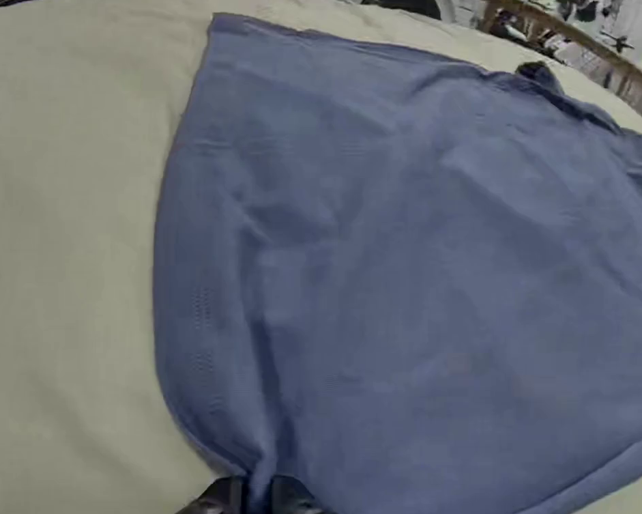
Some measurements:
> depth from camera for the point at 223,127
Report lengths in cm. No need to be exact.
The depth of the point at 223,127 is 24 cm.
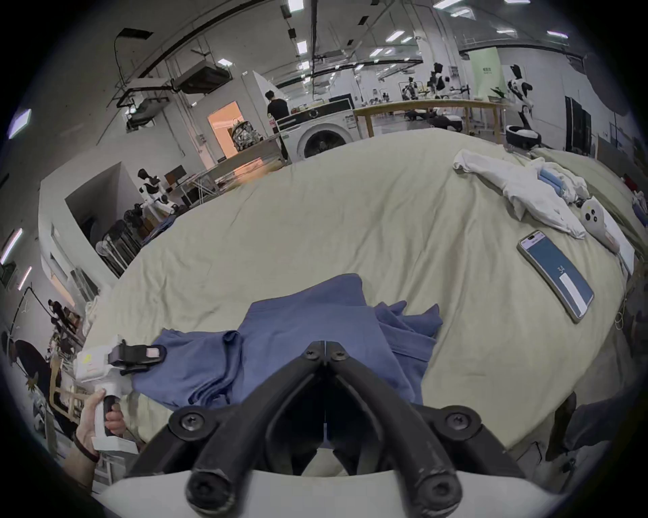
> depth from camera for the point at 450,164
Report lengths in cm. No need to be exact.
The depth of the point at 450,164 is 40 cm.
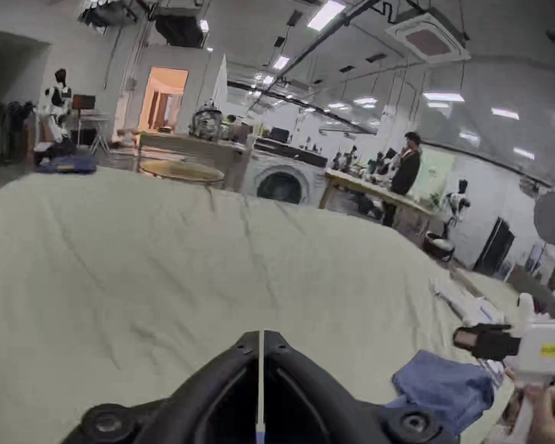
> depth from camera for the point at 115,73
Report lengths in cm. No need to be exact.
The depth of the point at 115,73 is 361 cm.
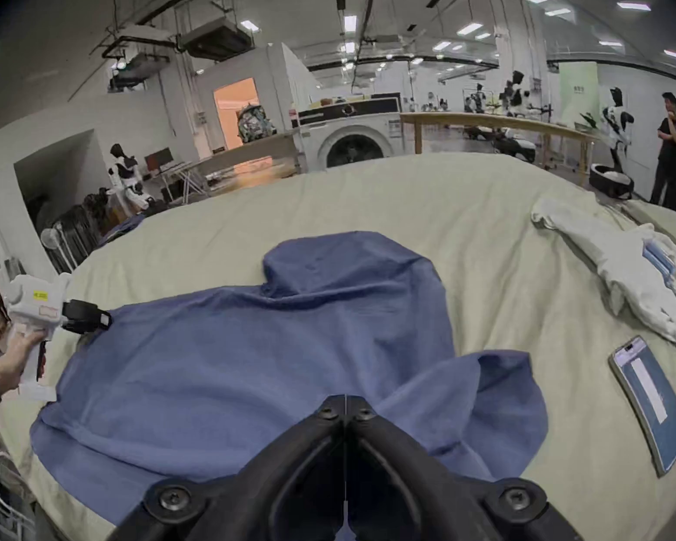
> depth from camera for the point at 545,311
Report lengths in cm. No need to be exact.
The depth of the point at 545,311 is 20 cm.
